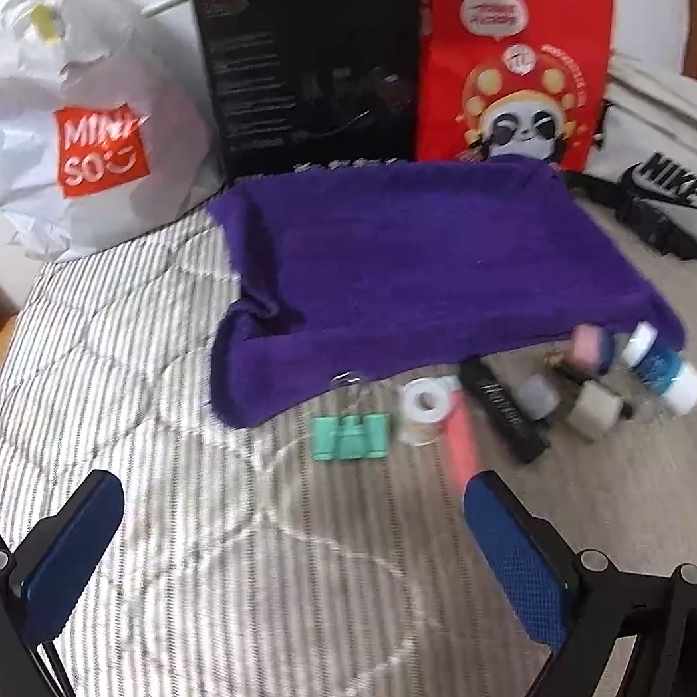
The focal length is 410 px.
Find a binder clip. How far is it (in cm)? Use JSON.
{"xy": [343, 436], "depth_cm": 23.2}
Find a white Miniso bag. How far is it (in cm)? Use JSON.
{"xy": [100, 145], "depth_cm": 29.0}
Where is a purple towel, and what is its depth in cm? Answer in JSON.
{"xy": [380, 271], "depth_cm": 31.8}
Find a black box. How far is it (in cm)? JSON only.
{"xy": [310, 55], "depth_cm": 30.9}
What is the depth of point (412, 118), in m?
0.363
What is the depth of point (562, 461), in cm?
20.8
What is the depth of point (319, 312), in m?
0.297
